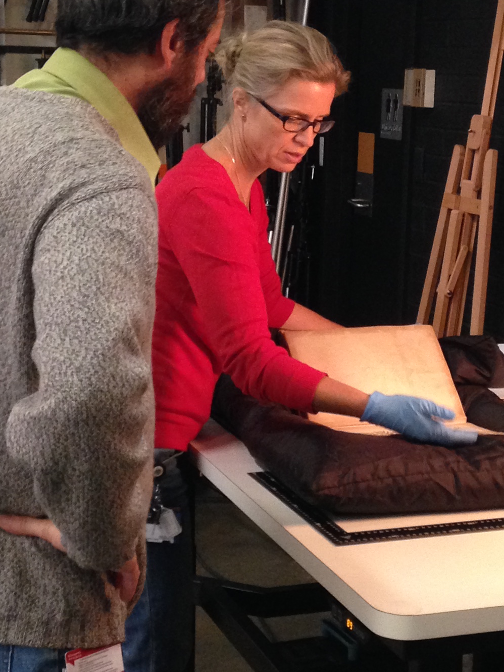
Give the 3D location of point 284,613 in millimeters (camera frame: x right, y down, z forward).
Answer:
(67, 561, 2759)

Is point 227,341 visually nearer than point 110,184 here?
No

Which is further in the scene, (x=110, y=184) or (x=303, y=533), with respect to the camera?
(x=303, y=533)

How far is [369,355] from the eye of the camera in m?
2.30

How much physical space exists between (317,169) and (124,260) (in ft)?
13.4

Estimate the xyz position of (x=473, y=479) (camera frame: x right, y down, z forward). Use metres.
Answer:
(0.32, 0.21, 1.97)

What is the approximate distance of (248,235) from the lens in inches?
89.3

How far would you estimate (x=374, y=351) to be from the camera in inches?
91.0

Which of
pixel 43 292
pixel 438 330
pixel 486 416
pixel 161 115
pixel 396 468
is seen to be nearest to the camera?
pixel 43 292

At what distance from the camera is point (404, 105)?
4.75 m

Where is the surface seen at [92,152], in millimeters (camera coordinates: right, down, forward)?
(-163, -188, 1412)

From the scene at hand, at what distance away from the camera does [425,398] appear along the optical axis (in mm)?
2246

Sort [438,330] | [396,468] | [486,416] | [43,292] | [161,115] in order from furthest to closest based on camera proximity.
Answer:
[438,330] → [486,416] → [396,468] → [161,115] → [43,292]

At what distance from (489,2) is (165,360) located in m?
2.38

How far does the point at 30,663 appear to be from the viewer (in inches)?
59.0

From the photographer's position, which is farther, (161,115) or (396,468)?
(396,468)

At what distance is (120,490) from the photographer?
140 centimetres

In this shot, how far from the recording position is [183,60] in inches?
63.0

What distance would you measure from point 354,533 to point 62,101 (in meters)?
0.75

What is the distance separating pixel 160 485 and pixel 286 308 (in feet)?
1.67

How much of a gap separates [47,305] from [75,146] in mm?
175

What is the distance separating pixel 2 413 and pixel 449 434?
0.84 meters

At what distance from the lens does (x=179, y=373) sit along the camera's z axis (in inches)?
90.2
